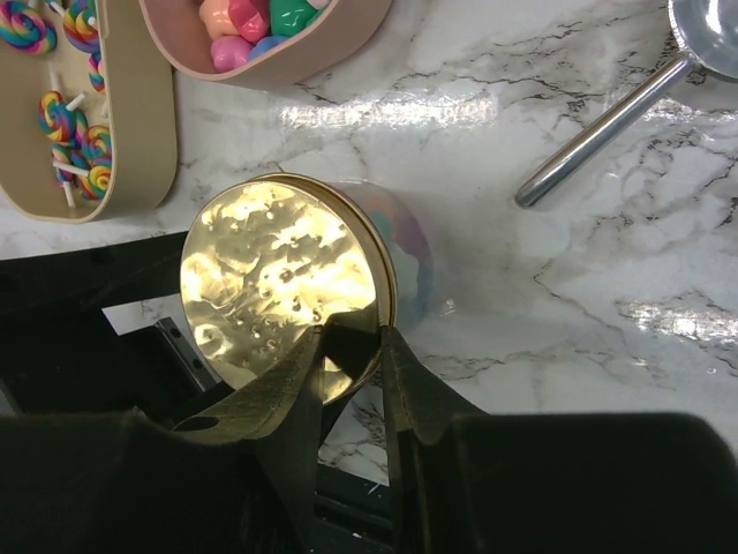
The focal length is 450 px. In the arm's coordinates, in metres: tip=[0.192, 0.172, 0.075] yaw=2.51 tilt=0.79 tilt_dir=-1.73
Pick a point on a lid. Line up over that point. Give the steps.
Lid: at (283, 283)
Going straight down, the gripper lands at: (353, 339)
Gap right in the image ≈ -0.024 m
Gap up in the image ≈ 0.017 m
Image right, in the arm's axes = (cos(yaw), sin(yaw)) = (cos(2.51), sin(2.51)) = (-0.807, 0.590)
Image up, in the arm's axes = (-sin(yaw), cos(yaw)) = (-0.590, -0.807)
Move = gap right × image right + gap up × image up = -0.024 × (-0.807, 0.590) + 0.017 × (-0.590, -0.807) = (0.009, -0.028) m
New position = tip + move = (0.192, 0.172) + (0.009, -0.028) = (0.201, 0.144) m
Length of the move = √(0.009² + (-0.028)²) = 0.029 m
Lined up already (within 0.02 m)? 0.029 ≥ 0.02, so no
